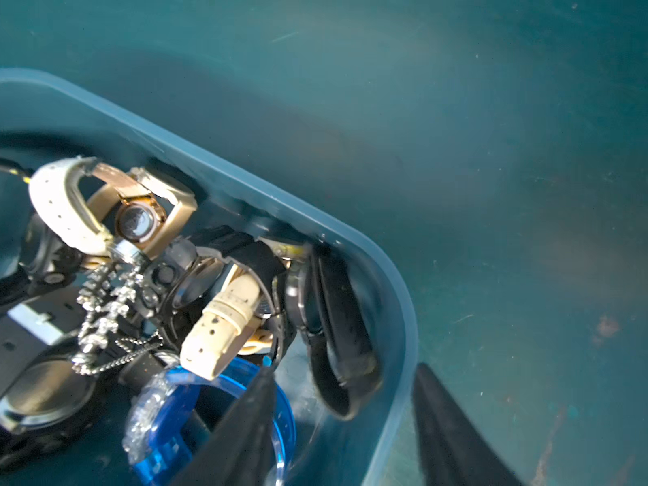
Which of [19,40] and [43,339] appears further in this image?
[19,40]

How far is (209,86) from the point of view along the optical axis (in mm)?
196

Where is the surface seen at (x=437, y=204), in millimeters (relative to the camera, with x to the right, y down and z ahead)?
(81, -26, 190)

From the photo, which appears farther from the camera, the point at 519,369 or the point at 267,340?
the point at 519,369

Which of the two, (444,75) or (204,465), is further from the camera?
(444,75)

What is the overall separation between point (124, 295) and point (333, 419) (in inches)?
5.20

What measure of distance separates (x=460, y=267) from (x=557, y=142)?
11.8 centimetres

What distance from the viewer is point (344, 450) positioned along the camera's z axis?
14.5 centimetres

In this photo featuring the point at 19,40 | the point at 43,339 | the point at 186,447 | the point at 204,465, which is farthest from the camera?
the point at 19,40

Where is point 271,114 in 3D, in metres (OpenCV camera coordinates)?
(-0.037, -0.086, 0.194)

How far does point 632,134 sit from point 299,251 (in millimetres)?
268

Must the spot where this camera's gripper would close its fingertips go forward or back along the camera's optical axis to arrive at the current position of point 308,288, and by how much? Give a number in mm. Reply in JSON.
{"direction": "forward", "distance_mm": 35}

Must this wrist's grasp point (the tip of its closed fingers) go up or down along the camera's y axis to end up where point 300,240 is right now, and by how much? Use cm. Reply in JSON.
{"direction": "up", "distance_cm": 5.0}

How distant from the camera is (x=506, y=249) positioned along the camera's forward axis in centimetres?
18.7

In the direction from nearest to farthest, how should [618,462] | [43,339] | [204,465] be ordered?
[204,465] < [43,339] < [618,462]

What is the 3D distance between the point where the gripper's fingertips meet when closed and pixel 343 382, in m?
0.02

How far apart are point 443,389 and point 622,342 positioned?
0.20m

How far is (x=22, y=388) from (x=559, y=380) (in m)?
0.29

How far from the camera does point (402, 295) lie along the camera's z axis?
0.395 feet

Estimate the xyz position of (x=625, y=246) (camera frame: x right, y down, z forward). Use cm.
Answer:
(22.0, 0.3, 18.8)

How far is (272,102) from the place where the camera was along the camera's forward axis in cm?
19.5

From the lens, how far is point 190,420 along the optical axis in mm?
152

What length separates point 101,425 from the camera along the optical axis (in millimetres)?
151

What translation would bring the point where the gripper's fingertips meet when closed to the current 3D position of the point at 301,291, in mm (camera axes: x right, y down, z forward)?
(-20, -27, 34)

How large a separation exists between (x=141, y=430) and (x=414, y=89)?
24.6 centimetres

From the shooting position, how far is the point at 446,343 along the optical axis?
18.2cm

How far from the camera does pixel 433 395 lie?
8.2 centimetres
